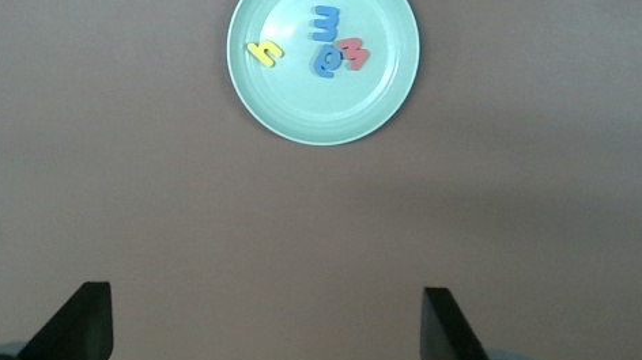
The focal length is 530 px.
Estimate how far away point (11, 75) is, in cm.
59.3
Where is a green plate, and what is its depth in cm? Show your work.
Location: (325, 94)
Opposite edges: (227, 48), (418, 48)
Span in the image = 418 - 227 = 191 px
Real span ≈ 19.8 cm
Depth = focal length · real span / span in the image = 530 · 19.8 / 191 = 54.9 cm
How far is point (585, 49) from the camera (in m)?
0.56
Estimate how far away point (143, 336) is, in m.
0.62
